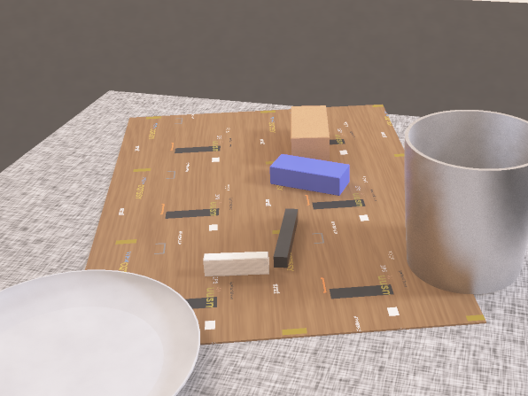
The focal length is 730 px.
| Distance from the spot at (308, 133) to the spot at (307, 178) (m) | 0.081 |
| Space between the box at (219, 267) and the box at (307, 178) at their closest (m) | 0.171 |
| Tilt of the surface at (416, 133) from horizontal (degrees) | 88 |
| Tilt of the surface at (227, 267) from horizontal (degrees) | 90 |
